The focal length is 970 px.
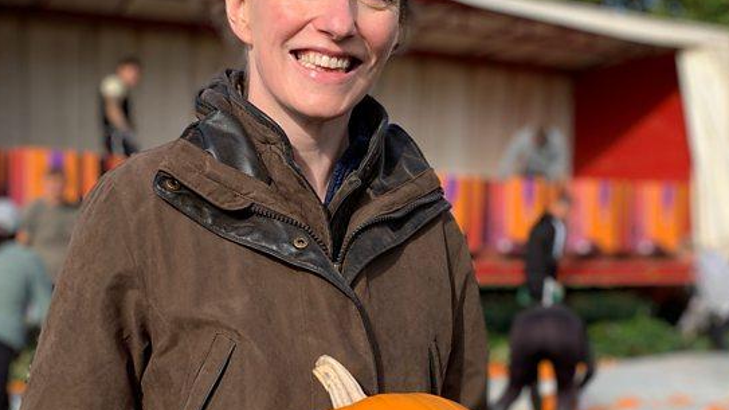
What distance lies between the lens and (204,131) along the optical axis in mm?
1307

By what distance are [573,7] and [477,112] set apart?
4106mm

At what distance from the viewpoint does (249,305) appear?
4.02 ft

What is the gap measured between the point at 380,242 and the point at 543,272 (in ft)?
13.0

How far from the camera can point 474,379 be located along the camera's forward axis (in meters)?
1.59

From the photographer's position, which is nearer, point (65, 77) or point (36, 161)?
point (36, 161)

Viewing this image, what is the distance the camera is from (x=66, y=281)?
1.22 m

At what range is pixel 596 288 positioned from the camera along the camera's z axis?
1311cm

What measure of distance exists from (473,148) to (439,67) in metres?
1.35

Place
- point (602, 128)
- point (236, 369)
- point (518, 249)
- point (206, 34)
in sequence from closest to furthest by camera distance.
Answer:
point (236, 369) → point (518, 249) → point (206, 34) → point (602, 128)

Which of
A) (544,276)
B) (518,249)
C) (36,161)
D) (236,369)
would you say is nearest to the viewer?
(236,369)

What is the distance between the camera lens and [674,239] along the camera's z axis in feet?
36.8

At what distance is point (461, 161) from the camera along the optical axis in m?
14.5

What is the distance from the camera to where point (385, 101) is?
13234 millimetres

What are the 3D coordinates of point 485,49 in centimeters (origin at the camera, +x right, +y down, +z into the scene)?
(162, -212, 1358)

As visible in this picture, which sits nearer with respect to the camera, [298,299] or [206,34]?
[298,299]

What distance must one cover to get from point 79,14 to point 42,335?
10680 millimetres

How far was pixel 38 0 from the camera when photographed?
10.5 metres

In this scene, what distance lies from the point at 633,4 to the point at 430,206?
22743mm

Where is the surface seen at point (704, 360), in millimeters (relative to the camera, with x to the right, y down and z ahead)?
(2918, 1358, 8758)

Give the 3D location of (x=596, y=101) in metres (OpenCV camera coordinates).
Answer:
(3.30, -1.48, 14.51)

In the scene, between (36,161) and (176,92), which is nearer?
(36,161)

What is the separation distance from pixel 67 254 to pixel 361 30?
0.49m
